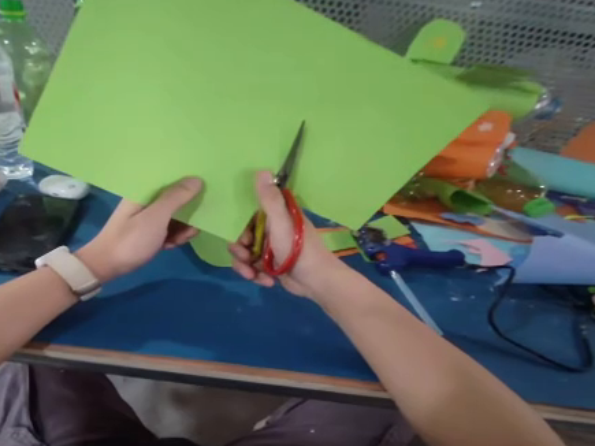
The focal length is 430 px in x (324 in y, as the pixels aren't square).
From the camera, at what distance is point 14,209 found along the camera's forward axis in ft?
1.545

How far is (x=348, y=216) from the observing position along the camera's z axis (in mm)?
423

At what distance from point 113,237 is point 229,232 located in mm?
100

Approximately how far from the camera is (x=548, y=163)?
0.771 m

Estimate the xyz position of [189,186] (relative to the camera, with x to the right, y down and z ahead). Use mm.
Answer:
(-86, -40, 354)

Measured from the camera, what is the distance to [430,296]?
20.37 inches

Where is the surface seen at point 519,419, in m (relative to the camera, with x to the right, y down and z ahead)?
(0.166, 0.192, 0.332)

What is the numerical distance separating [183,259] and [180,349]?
0.149m

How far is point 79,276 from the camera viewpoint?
1.029 feet

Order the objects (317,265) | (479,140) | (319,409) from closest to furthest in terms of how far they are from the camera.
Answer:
(317,265), (319,409), (479,140)

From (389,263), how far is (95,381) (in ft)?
1.529

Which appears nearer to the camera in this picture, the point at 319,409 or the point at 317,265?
the point at 317,265

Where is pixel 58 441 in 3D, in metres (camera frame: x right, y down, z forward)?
(-0.288, 0.350, 0.413)

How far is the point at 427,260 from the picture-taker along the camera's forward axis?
1.818 feet

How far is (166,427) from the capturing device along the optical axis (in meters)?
0.979

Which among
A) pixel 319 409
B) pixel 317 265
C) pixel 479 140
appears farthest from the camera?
pixel 479 140

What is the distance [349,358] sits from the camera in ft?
1.290

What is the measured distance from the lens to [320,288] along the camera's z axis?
36.0cm

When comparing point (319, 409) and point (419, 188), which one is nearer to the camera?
point (319, 409)

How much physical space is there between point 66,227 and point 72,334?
0.611ft

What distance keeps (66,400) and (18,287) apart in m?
0.328

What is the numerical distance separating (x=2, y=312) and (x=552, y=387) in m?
0.501
